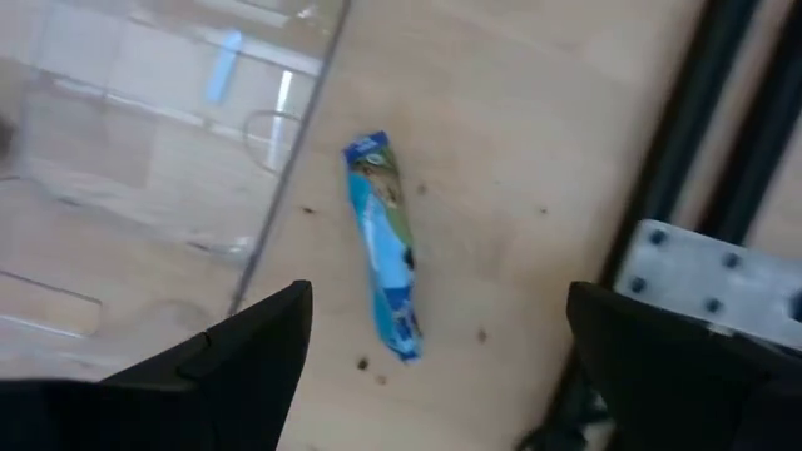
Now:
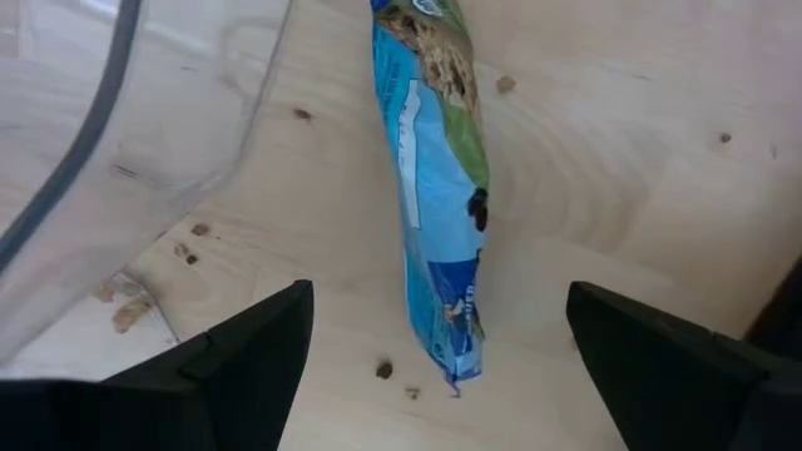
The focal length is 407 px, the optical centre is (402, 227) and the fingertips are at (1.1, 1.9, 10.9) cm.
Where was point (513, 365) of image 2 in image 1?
[443, 352]
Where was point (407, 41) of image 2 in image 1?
[365, 177]
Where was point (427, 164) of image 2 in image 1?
[378, 236]
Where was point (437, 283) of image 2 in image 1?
[389, 301]
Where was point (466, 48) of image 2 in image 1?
[395, 176]
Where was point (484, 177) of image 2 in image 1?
[409, 241]
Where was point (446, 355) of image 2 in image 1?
[398, 343]
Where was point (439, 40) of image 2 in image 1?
[380, 177]
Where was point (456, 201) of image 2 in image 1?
[395, 254]
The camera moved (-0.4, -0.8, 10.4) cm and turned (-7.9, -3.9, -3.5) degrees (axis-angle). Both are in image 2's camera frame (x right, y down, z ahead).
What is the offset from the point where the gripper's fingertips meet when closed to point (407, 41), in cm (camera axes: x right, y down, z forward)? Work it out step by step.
Match in image 1: (365, 177)
Lens distortion: small
With the camera's turn undone = (365, 177) rotated by (7.9, 3.9, 3.5) degrees = (397, 118)
Shift in y = 118 - 41 = 77 px
Pixels from centre = 118 - 227 = -109 px
Depth = (focal length · move down - pixels from centre · move ahead) / shift = (407 · (-0.8) - (-109) · 10.4) / 77 = (-325.6 - (-1133.6)) / 77 = 808 / 77 = 10.5 cm
Right of the camera = (x - centre x) · depth / focal length = (407 - 402) · 10.5 / 407 = 0.1 cm
Down from the camera = (y - centre y) · depth / focal length = (41 - 227) · 10.5 / 407 = -4.8 cm
Offset = (right, down, depth) - fingertips = (0.1, -4.8, 10.5) - (1.1, 1.9, 10.9) = (-1.0, -6.7, -0.4) cm
Between the fingers? no
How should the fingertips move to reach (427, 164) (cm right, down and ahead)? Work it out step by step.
Match in image 1: (378, 236)
Lens distortion: small
With the camera's turn undone = (378, 236) rotated by (7.9, 3.9, 3.5) degrees = (407, 179)
Shift in x = 407 - 427 = -20 px
Pixels from centre = 407 - 402 = 5 px
Depth = (focal length · move right - pixels from centre · move ahead) / shift = (407 · (-0.4) - 5 · 10.4) / (-20) = (-162.8 - 52) / (-20) = -214.8 / (-20) = 10.7 cm
Right of the camera = (x - centre x) · depth / focal length = (427 - 402) · 10.7 / 407 = 0.7 cm
Down from the camera = (y - centre y) · depth / focal length = (164 - 227) · 10.7 / 407 = -1.7 cm
Offset = (right, down, depth) - fingertips = (0.7, -1.7, 10.7) - (1.1, 1.9, 10.9) = (-0.4, -3.6, -0.2) cm
Between the fingers? no
